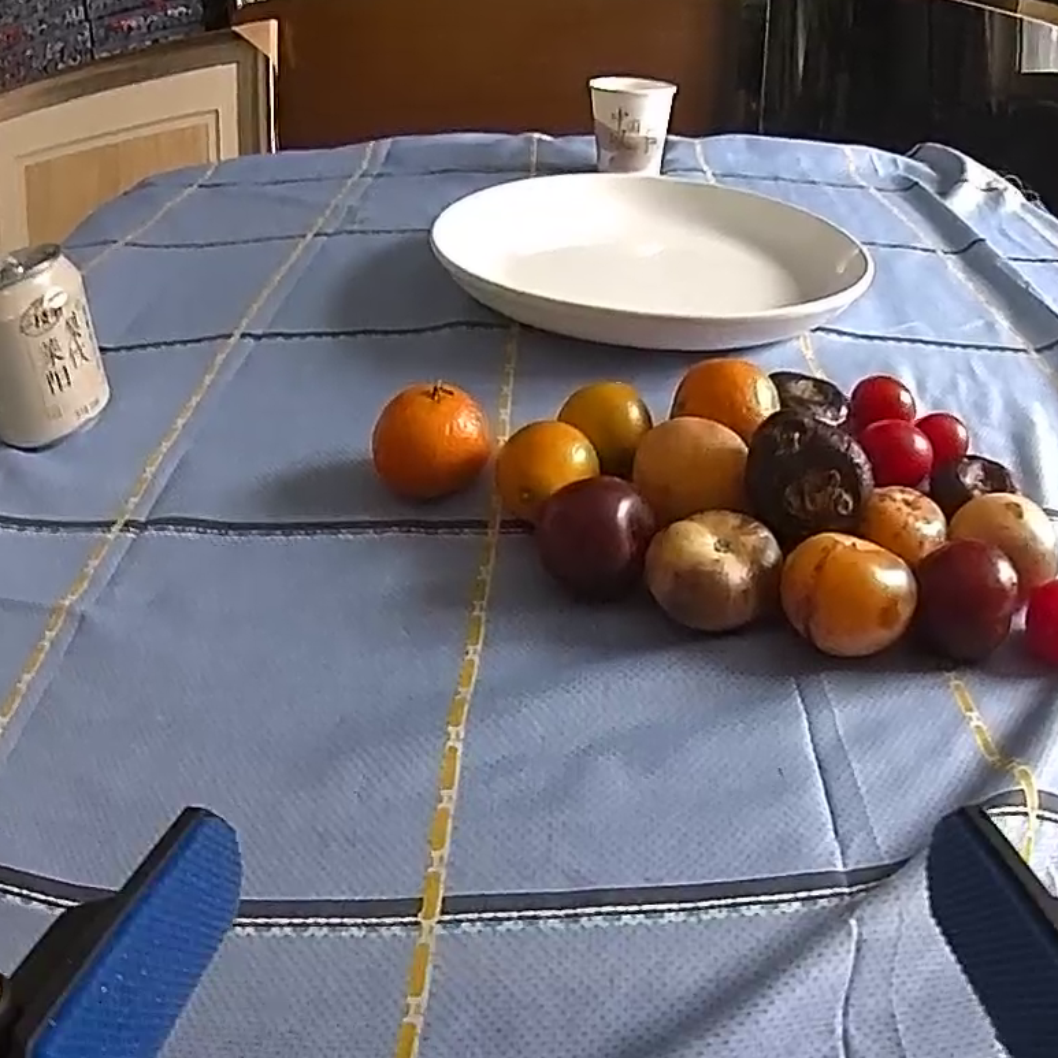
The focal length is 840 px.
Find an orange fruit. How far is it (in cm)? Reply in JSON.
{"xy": [430, 431], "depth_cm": 30.8}
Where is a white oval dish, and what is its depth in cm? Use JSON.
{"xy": [597, 259], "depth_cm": 50.6}
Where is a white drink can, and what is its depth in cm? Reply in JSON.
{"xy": [28, 320], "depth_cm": 31.3}
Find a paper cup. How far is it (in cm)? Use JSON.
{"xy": [628, 104], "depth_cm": 61.2}
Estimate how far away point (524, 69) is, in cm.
128.5
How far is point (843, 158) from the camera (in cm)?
74.7
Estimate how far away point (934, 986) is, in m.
0.163
